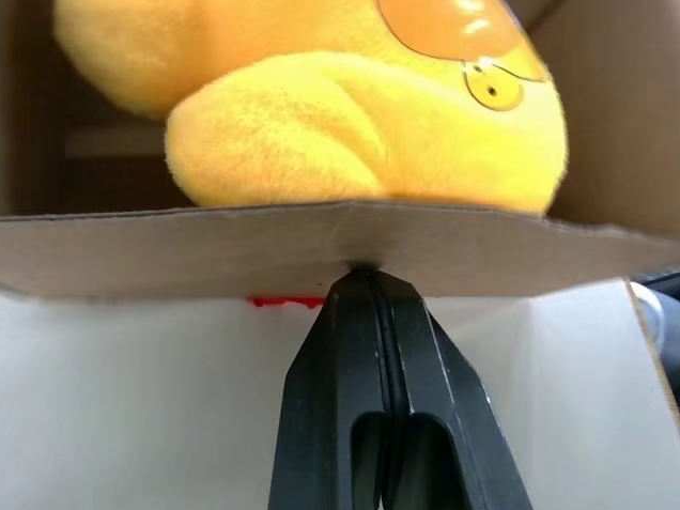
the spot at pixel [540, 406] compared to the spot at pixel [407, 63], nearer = The spot at pixel [407, 63].
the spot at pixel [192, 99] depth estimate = 78 mm.
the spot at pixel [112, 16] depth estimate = 80 mm.
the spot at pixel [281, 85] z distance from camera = 76 mm.
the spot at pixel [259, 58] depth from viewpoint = 88 mm.
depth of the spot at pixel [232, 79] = 77 mm.
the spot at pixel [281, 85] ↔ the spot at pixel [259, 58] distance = 17 mm.
